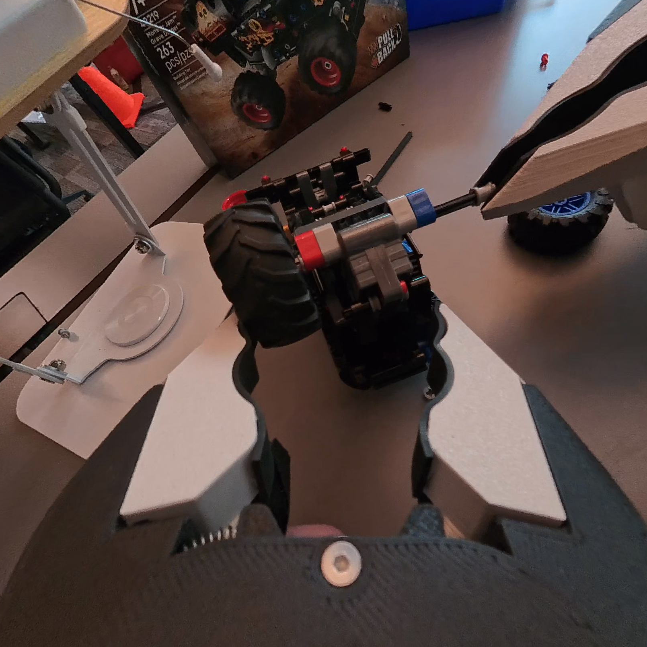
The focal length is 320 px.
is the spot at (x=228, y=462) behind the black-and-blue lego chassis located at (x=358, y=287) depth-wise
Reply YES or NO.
NO
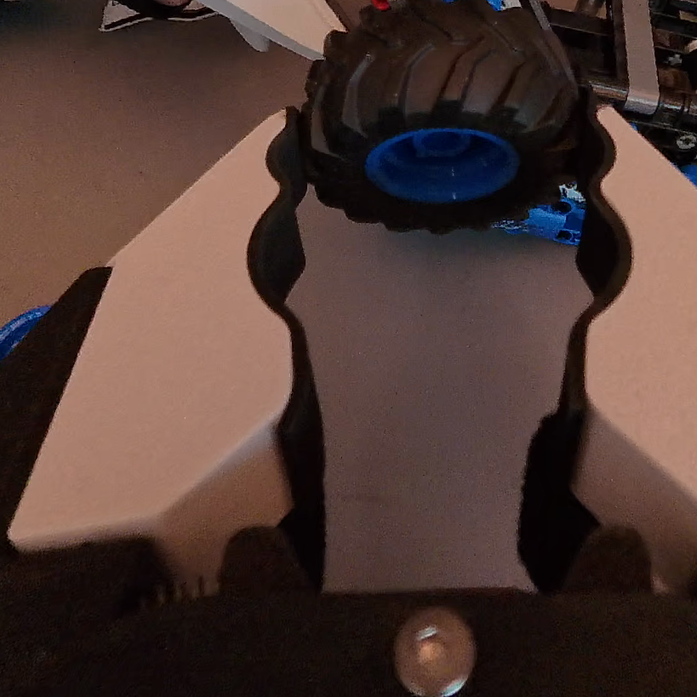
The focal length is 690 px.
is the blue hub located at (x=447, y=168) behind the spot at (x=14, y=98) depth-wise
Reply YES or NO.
NO
